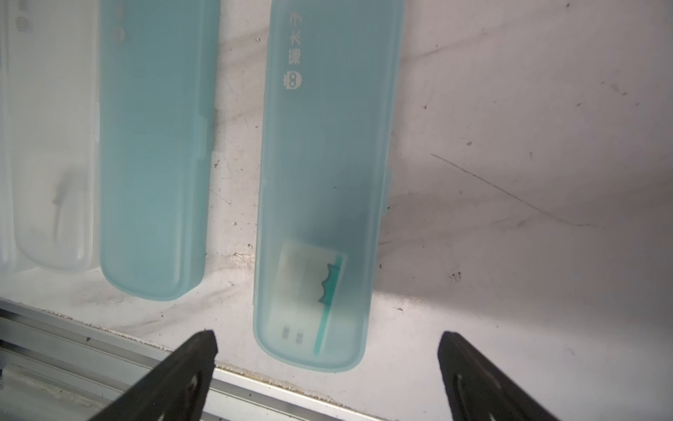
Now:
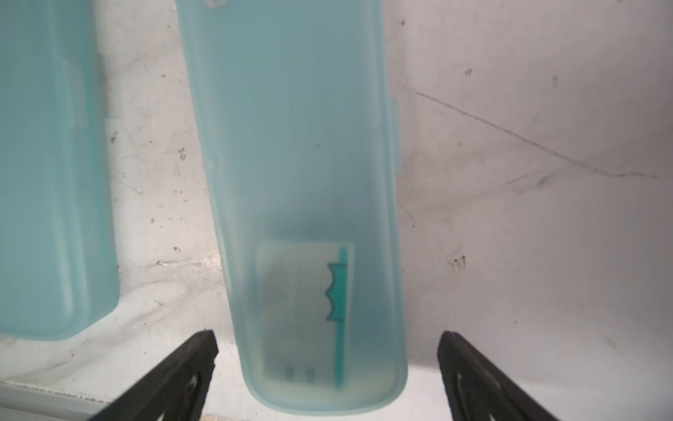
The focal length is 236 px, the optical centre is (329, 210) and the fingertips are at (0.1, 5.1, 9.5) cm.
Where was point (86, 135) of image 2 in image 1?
[203, 162]
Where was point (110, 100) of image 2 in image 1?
[218, 139]
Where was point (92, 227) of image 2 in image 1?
[197, 224]
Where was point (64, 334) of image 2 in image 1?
[169, 297]
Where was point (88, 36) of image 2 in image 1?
[211, 98]
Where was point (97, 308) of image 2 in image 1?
[192, 281]
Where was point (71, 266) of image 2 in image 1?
[182, 249]
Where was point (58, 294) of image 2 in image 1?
[171, 268]
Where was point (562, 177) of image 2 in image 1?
[534, 222]
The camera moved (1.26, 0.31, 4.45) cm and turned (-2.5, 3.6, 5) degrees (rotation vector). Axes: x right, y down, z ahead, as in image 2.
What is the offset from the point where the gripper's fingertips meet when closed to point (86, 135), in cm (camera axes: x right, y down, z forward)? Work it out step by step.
In image 1: (203, 162)
Lens distortion: small
Without the rotation = (203, 162) rotated by (2.5, -3.6, -5) degrees = (178, 162)
Shift in x = 178 - 86 = 92 px
Pixels from centre = 178 - 329 = -151 px
Depth = (focal length * move right - pixels from centre * move ahead) / shift = (236 * 1.26 - (-151) * 4.45) / 92 = (297.36 - (-671.95)) / 92 = 969.31 / 92 = 10.5 cm
Right of the camera ~ -10.8 cm
Down from the camera ~ -3.1 cm
From the fingertips = (right, down, depth) - fingertips = (-10.8, -3.1, 10.5) - (0.1, 5.1, 9.5) = (-10.9, -8.2, 1.0) cm
Is that point where the fingertips would close? no
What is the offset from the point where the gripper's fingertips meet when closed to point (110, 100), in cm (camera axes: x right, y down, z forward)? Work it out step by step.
In image 1: (218, 139)
Lens distortion: small
Without the rotation = (218, 139) rotated by (2.5, -3.6, -5) degrees = (191, 136)
Shift in x = 191 - 110 = 81 px
Pixels from centre = 191 - 329 = -138 px
Depth = (focal length * move right - pixels from centre * move ahead) / shift = (236 * 1.26 - (-138) * 4.45) / 81 = (297.36 - (-614.1)) / 81 = 911.46 / 81 = 11.3 cm
Right of the camera ~ -10.5 cm
Down from the camera ~ -4.9 cm
From the fingertips = (right, down, depth) - fingertips = (-10.5, -4.9, 11.3) - (0.1, 5.1, 9.5) = (-10.6, -10.0, 1.8) cm
Is that point where the fingertips would close? no
